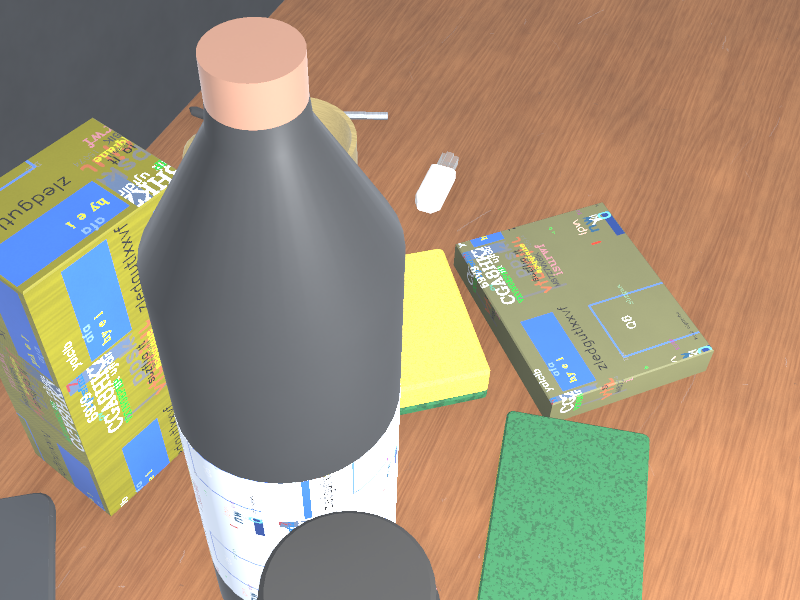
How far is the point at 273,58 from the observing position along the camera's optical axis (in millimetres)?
277

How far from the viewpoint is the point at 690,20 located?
82.8cm

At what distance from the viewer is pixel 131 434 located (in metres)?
0.51

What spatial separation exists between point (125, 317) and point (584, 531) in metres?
0.24

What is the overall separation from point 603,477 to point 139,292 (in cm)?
24.4

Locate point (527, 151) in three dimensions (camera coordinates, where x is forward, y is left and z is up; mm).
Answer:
(721, -89, 104)

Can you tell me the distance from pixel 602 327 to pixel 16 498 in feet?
1.09

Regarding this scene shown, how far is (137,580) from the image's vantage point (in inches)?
20.06

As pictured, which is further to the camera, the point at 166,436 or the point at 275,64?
the point at 166,436

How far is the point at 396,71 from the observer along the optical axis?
0.78 meters

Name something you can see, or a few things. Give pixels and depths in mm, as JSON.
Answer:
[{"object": "box", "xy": [84, 313], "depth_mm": 432}, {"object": "bottle", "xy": [274, 307], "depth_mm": 306}]

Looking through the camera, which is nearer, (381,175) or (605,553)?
(605,553)

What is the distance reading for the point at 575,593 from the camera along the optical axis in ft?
1.56

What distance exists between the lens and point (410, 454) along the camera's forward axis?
1.836 feet

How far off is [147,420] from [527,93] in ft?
1.30

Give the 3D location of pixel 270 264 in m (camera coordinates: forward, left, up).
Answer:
(0.301, 0.038, 0.010)

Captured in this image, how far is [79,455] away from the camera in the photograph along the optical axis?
49.5 cm

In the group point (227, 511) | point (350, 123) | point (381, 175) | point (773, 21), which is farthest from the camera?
point (773, 21)
